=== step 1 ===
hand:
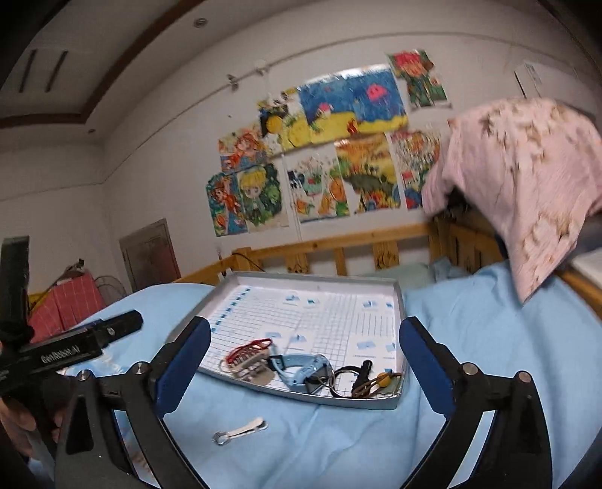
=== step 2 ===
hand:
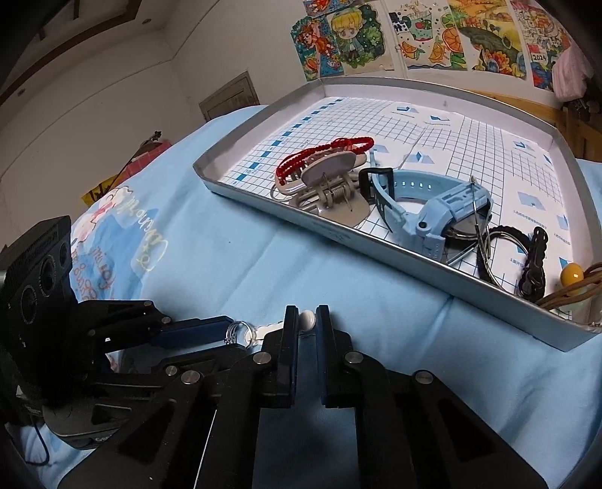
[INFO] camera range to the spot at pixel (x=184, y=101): 180.8 cm
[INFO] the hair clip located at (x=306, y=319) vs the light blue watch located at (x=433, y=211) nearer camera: the light blue watch
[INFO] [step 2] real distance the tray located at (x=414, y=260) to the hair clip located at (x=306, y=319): 6.1 cm
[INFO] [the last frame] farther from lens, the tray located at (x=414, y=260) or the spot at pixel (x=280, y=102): the spot at pixel (x=280, y=102)
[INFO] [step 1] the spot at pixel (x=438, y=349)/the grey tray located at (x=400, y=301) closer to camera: the spot at pixel (x=438, y=349)
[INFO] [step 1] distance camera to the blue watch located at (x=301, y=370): 23.7 cm
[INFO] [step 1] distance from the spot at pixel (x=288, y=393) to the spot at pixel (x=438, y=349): 20.4 cm
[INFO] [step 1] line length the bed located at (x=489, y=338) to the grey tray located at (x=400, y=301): 17.0 cm
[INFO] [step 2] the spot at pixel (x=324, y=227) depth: 12.6 cm
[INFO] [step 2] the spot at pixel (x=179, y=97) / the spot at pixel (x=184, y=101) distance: 6.9 cm
